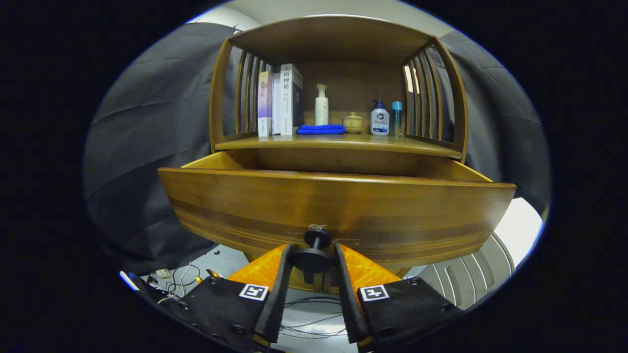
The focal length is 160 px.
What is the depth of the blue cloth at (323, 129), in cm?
45.6
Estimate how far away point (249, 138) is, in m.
0.378
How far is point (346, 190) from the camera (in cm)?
13.0
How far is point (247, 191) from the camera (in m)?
0.146
